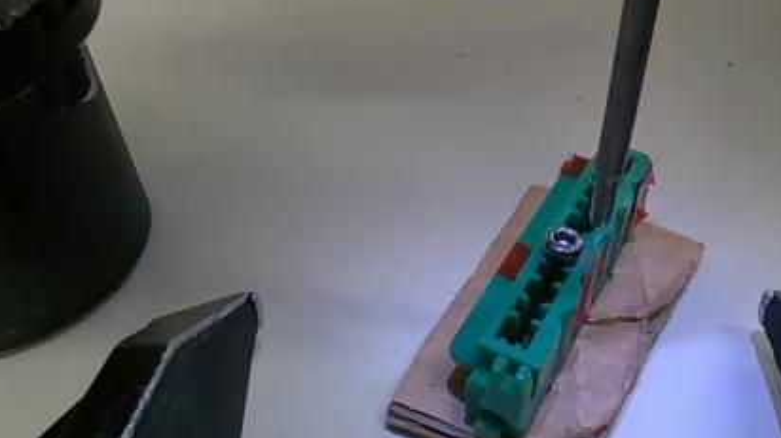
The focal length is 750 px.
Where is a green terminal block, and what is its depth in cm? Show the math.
Pixel: (512, 344)
Edge pixels: (503, 266), (586, 311)
Size in the image = √((586 - 503)² + (311 - 266)²) = 94 px
True size ≈ 1.2 cm
Depth = focal length × true size / size in the image = 750 × 1.2 / 94 = 9.6 cm
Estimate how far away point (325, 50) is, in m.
0.158
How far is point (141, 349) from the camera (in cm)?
7.9
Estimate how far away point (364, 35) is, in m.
0.162
